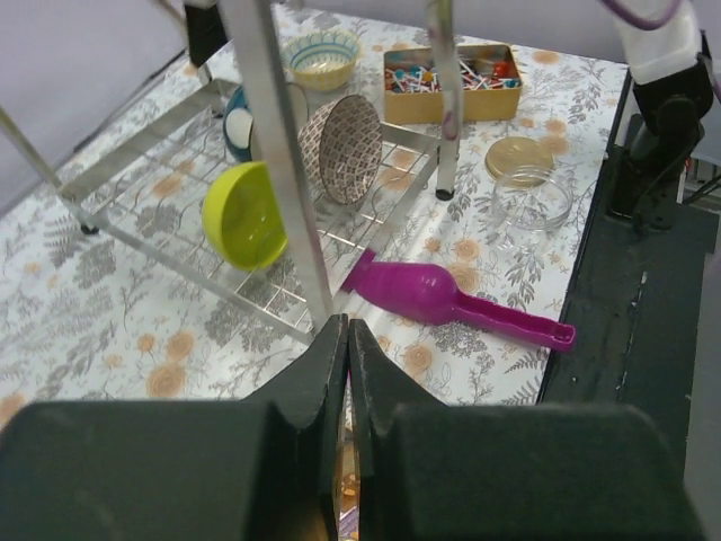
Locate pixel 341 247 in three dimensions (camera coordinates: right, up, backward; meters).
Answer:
(-0.011, 0.032, -0.524)

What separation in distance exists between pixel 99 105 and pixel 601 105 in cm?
78.1

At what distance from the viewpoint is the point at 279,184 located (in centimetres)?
24.2

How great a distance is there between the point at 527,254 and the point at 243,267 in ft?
1.025

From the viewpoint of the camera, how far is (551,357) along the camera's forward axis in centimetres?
42.9

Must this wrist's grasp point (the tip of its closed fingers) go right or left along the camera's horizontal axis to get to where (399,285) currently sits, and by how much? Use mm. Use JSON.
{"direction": "right", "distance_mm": 49}

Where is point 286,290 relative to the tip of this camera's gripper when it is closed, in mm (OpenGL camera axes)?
(-71, 0, -347)

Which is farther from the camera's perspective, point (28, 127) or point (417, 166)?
point (28, 127)

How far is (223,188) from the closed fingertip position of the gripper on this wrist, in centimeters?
30.3

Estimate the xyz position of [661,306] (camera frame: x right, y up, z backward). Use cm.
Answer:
(31.9, -3.2, -44.9)

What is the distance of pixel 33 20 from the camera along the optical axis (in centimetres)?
60.6

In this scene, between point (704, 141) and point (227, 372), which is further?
point (704, 141)

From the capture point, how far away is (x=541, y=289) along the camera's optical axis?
1.547 feet

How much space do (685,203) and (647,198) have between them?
0.154 feet

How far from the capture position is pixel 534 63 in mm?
703

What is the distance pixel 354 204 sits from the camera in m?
0.560

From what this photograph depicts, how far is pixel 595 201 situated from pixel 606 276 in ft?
0.367

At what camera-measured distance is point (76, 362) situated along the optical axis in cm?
46.5

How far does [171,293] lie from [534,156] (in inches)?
18.94

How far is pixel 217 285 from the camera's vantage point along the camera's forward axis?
0.482m

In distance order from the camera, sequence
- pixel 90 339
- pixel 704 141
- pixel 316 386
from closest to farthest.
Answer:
pixel 316 386 → pixel 90 339 → pixel 704 141

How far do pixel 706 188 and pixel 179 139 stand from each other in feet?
2.335

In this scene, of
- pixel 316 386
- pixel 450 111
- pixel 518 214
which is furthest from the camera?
pixel 518 214

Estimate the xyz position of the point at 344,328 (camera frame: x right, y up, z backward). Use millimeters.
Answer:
(-2, -16, -131)

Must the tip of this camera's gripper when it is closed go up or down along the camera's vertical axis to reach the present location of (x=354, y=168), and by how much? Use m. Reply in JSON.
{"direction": "up", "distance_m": 0.140}

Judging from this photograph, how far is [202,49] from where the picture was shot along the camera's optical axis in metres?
0.541

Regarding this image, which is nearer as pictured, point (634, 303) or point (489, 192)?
point (634, 303)
